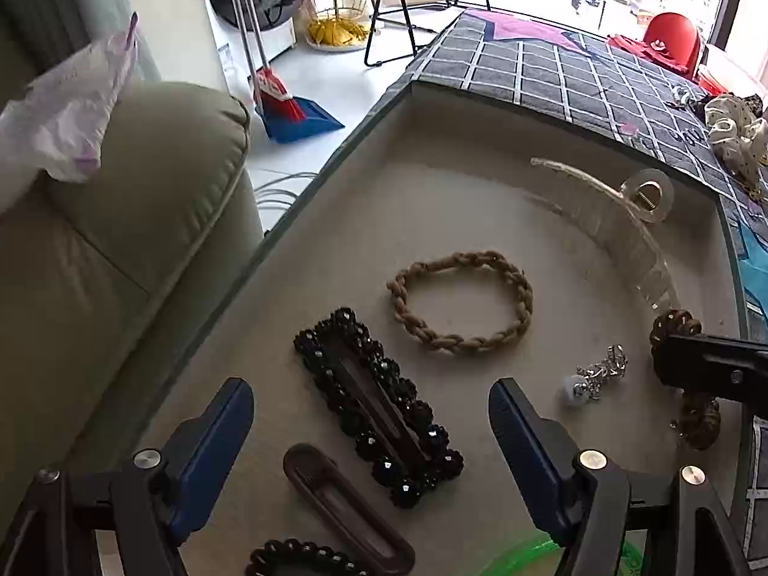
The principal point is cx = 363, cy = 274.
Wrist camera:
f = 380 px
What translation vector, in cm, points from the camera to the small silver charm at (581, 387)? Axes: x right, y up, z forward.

8.3, -4.1, 12.7

